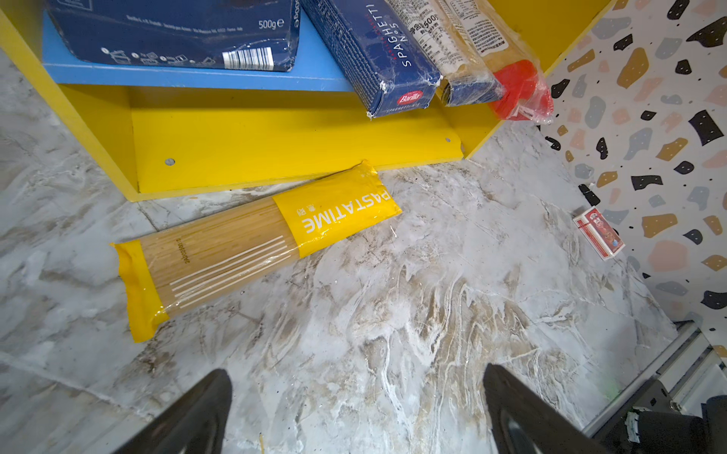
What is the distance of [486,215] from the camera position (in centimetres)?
43.0

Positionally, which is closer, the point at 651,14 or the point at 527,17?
the point at 527,17

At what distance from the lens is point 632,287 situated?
0.478 metres

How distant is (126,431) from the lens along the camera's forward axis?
8.09 inches

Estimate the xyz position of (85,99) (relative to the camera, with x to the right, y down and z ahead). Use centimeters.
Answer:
(-21.2, -10.2, 19.9)

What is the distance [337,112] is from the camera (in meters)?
0.403

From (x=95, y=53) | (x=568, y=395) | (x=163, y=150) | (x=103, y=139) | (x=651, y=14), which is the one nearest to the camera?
(x=95, y=53)

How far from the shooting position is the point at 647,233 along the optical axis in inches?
20.88

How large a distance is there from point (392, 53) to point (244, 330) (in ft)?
0.900

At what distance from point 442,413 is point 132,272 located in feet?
1.113

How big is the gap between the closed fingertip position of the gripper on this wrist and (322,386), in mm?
192

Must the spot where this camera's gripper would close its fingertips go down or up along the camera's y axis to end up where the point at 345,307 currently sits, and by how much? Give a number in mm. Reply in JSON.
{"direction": "down", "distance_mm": 24}

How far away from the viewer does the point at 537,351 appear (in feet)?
1.165

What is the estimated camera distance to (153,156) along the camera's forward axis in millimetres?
287

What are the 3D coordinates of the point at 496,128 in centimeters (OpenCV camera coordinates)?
(22.4, -16.8, 41.5)

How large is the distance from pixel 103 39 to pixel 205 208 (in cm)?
16.3

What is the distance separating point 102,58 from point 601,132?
0.815 m

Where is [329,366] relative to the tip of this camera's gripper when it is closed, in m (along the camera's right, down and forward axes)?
(-0.029, 0.075, 0.175)

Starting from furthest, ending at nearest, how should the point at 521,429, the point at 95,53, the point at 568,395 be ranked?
1. the point at 568,395
2. the point at 95,53
3. the point at 521,429

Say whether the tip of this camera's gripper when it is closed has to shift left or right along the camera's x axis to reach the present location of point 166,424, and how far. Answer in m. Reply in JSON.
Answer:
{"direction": "left", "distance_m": 0.051}

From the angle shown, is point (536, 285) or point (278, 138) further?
point (536, 285)

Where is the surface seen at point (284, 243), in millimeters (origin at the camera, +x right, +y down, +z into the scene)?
(-80, 5, 276)

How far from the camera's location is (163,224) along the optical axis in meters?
0.274

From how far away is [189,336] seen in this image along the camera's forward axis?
0.797ft

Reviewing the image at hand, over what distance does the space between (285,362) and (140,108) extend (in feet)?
1.069

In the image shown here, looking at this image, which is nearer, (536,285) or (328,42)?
(328,42)

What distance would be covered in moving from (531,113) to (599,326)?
1.133 feet
